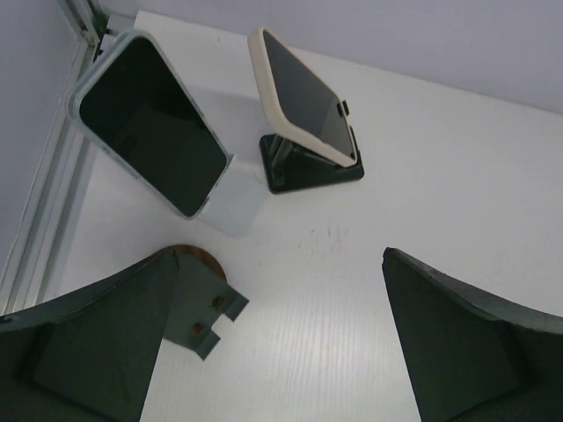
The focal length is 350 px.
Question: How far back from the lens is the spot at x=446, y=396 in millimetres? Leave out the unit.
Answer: 93

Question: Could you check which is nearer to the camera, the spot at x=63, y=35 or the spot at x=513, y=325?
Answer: spot at x=513, y=325

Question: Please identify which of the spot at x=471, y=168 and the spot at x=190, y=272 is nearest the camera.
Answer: spot at x=190, y=272

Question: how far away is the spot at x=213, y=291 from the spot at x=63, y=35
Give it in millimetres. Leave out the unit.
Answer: 350

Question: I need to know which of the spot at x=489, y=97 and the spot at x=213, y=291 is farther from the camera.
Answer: spot at x=489, y=97

